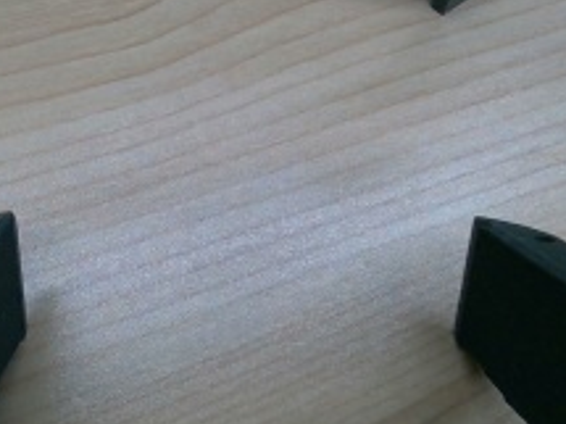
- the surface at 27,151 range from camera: 11.6 centimeters.
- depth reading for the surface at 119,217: 11.3 centimeters.
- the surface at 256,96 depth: 13.3 centimeters.
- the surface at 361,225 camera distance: 12.0 centimeters.
